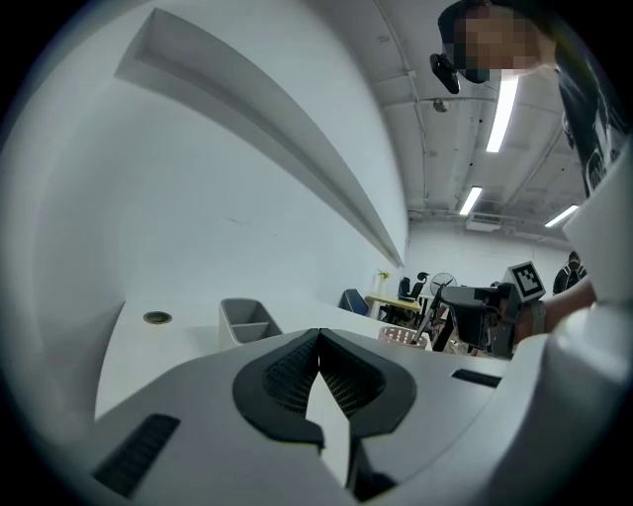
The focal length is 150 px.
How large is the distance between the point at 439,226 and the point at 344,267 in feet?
16.20

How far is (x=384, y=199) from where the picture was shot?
1422mm

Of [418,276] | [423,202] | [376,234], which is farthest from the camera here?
[423,202]

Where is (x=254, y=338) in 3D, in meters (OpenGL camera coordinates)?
(-0.119, -0.163, -0.249)

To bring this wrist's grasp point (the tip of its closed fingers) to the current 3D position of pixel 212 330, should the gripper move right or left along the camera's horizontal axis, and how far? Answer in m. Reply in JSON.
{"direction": "left", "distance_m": 0.245}

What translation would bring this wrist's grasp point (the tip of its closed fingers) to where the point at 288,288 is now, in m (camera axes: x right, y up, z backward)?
(-0.146, -0.114, -0.578)

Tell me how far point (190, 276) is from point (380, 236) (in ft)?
6.68

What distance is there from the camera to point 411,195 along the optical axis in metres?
3.43

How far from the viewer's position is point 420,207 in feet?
12.57

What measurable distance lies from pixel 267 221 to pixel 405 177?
139.98 inches

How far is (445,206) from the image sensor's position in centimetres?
356.7

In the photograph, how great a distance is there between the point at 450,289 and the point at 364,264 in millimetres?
1405

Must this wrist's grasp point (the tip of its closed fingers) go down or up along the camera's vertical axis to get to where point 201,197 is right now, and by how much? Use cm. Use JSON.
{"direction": "up", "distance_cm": 21.8}

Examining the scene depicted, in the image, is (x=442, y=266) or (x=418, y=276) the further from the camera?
(x=442, y=266)

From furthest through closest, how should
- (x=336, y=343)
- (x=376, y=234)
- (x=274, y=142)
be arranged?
(x=376, y=234)
(x=274, y=142)
(x=336, y=343)

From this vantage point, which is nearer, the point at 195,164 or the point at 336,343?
the point at 336,343

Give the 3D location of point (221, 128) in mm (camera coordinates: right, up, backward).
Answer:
(-319, 412, -357)

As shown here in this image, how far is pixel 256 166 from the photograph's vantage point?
0.49 metres

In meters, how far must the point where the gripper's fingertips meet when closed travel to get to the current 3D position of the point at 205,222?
0.46

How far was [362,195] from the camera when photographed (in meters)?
0.99

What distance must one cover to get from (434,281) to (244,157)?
17.585 feet

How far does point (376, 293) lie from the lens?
201.3cm

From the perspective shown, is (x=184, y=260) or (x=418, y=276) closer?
(x=184, y=260)

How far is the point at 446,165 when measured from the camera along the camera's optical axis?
2.26m

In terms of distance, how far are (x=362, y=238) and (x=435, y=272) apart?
13.880ft

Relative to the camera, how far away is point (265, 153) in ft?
1.68

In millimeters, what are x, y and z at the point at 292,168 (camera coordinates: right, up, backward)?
(-117, 394, -635)
